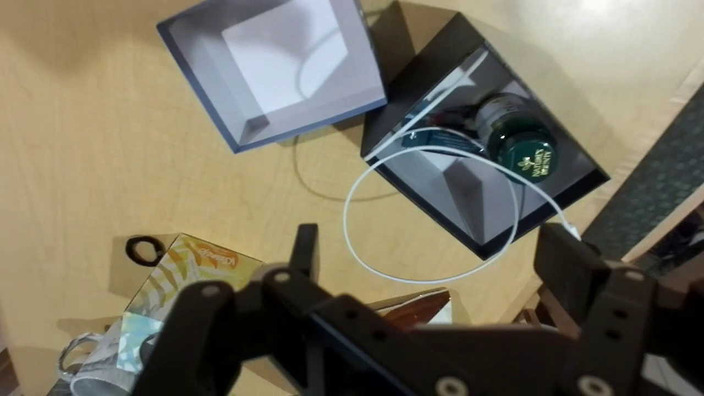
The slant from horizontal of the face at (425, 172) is 89°.
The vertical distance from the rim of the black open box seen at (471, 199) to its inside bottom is 10.4 centimeters.
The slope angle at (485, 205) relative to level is 90°.
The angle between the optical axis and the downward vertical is 34°.
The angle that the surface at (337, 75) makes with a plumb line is 89°.
